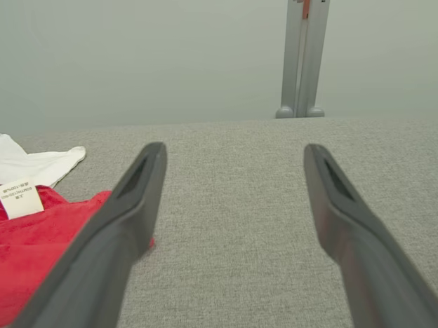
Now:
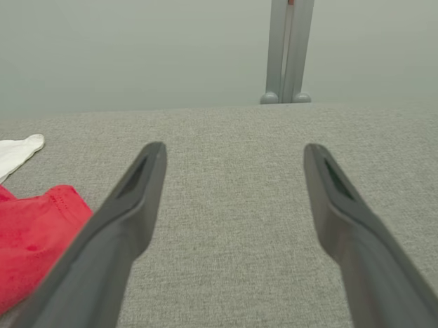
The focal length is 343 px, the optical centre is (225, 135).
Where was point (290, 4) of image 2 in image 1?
[305, 19]
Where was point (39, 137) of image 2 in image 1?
[81, 149]
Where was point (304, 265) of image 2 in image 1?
[321, 262]
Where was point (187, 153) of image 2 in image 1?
[214, 163]
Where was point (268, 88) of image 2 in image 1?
[283, 102]
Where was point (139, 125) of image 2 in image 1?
[168, 138]
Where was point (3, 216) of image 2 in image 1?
[60, 217]
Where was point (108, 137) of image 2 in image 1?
[141, 148]
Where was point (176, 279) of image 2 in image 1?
[210, 272]
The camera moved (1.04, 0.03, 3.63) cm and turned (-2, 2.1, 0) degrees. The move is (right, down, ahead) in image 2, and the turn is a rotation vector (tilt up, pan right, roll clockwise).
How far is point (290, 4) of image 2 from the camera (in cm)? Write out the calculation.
Same point in image 1: (305, 19)
Lens distortion: small
Without the rotation = (305, 19) rotated by (2, -2.1, 0) degrees = (293, 6)
Shift in x = 293 − 290 = 3 px, too small to triangulate
Depth ≈ 63.8 cm
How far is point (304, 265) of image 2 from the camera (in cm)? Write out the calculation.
Same point in image 1: (321, 262)
Lens distortion: small
Without the rotation = (321, 262) rotated by (2, -2.1, 0) degrees = (307, 247)
Shift in y = 247 − 265 = -18 px
Pixels from centre = 247 − 135 = 112 px
Depth = (focal length × move down − pixels from centre × move ahead) / shift = (343 × 0.03 − 112 × 3.63) / (-18) = (10.29 − 406.56) / (-18) = -396.27 / (-18) = 22.0 cm
